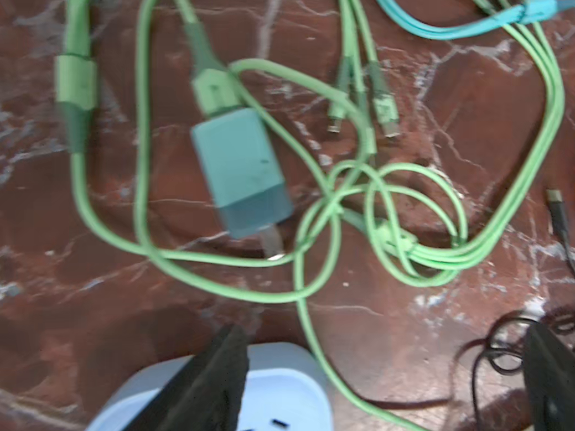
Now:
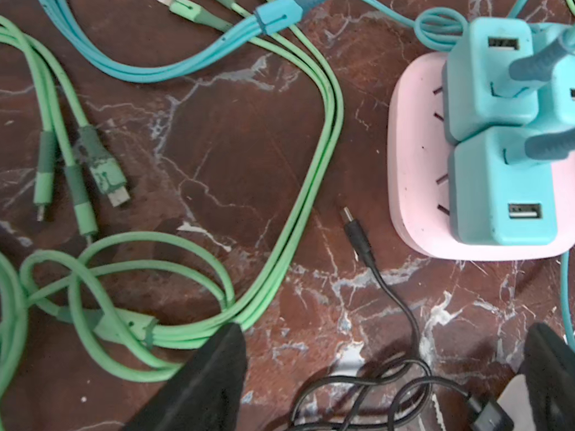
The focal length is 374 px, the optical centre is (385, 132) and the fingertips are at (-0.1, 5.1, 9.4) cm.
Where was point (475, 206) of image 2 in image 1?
out of view
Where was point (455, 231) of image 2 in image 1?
out of view
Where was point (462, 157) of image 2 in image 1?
out of view
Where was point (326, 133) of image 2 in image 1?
[549, 122]
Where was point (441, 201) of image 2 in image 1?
out of view
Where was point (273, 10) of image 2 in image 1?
[537, 6]
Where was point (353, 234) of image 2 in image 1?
[559, 213]
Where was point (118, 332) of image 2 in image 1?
[396, 241]
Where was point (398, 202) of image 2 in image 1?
out of view
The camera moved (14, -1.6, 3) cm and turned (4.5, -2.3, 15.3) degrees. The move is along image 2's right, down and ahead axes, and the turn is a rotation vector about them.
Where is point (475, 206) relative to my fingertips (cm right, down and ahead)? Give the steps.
In image 1: out of view, so can't triangulate
Depth by eye: about 14.3 cm
Right of the camera = (x - centre x) * depth / focal length = (475 - 385) * 14.3 / 374 = 3.4 cm
Down from the camera = (y - centre y) * depth / focal length = (206 - 132) * 14.3 / 374 = 2.8 cm
From the fingertips = (right, down, depth) - fingertips = (3.4, 2.8, 14.3) - (-0.1, 5.1, 9.4) = (3.5, -2.3, 4.9) cm
Would closing now pinch that exact spot? no
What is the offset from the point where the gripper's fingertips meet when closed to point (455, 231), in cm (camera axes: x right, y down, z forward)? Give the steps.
In image 1: out of view, so can't triangulate
Depth by eye: about 16.4 cm
Right of the camera: about 3.1 cm
Down from the camera: about 4.1 cm
From the fingertips = (right, down, depth) - fingertips = (3.1, 4.1, 16.4) - (-0.1, 5.1, 9.4) = (3.2, -1.0, 7.0) cm
Would closing now pinch that exact spot? no
